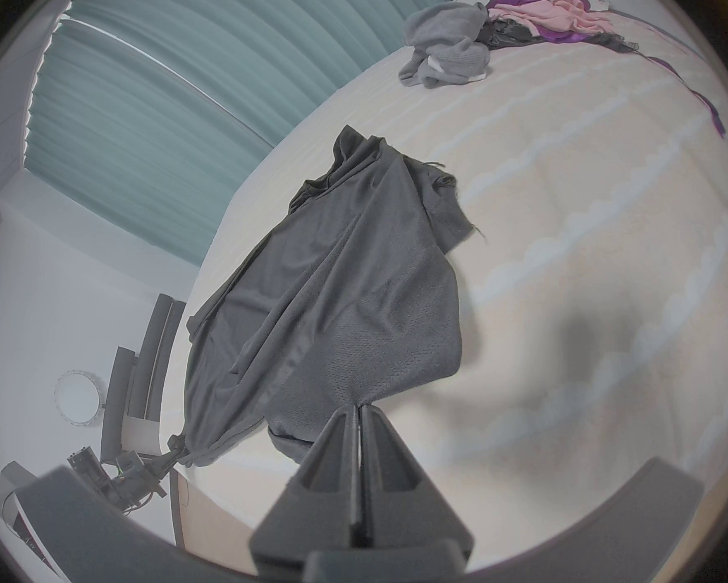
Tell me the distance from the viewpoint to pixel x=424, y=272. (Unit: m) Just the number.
0.129

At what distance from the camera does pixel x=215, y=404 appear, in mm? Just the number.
246

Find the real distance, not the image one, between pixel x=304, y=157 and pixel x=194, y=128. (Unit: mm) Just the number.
1403

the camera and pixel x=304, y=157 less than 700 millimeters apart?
yes

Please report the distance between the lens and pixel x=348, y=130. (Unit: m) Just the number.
0.277

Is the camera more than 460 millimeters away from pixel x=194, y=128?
yes

